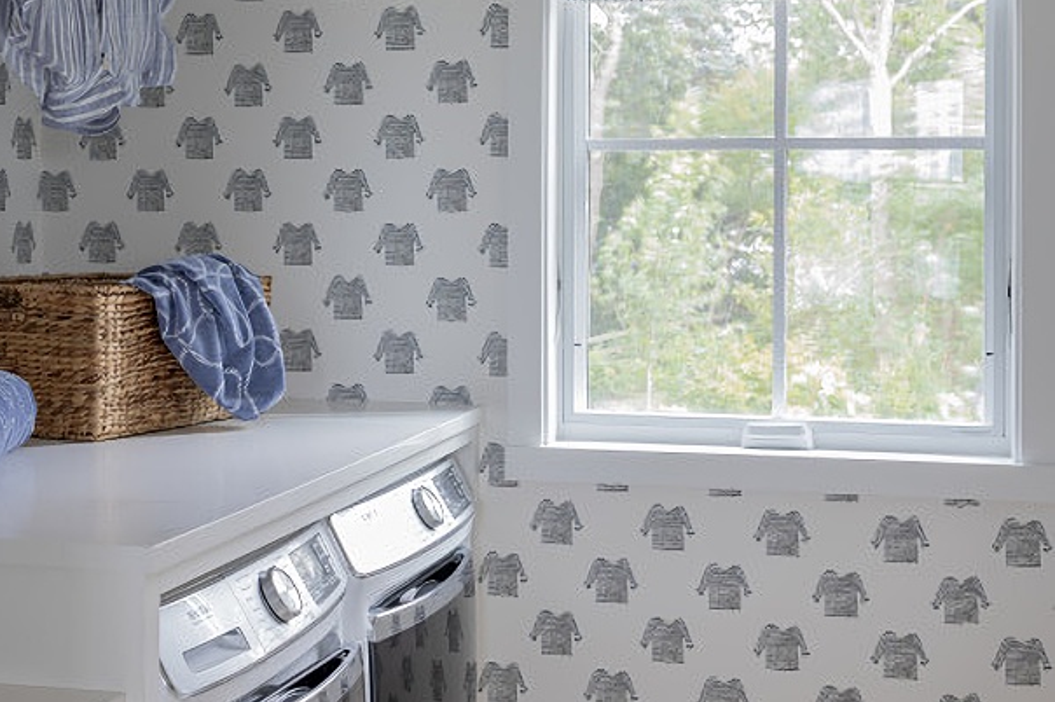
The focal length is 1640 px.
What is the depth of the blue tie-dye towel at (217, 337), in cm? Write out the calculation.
Opposite edges: (181, 256), (264, 414)
Real size ~ 26.1 cm
Size in pixels = sqrt((264 - 181)**2 + (414 - 256)**2) = 178 px
Depth = focal length * real size / size in pixels = 1640 * 26.1 / 178 = 240.5 cm
